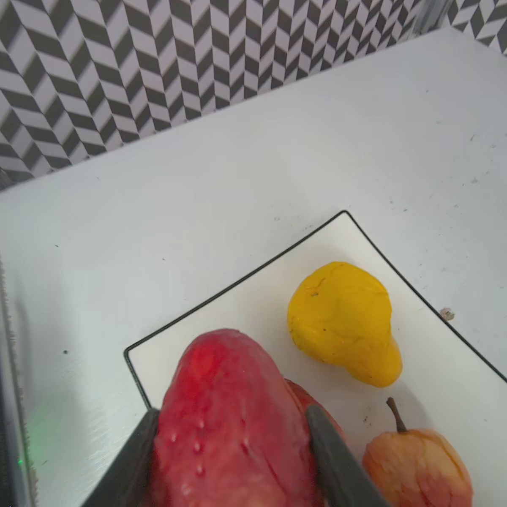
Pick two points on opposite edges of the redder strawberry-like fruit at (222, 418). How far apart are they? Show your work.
Physical size ≈ 4.1 cm
Opposite edges: (159, 418), (304, 418)
Size in the image = 304 - 159 = 145 px
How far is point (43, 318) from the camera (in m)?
0.24
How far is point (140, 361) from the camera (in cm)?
21.8
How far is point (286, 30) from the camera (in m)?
0.42
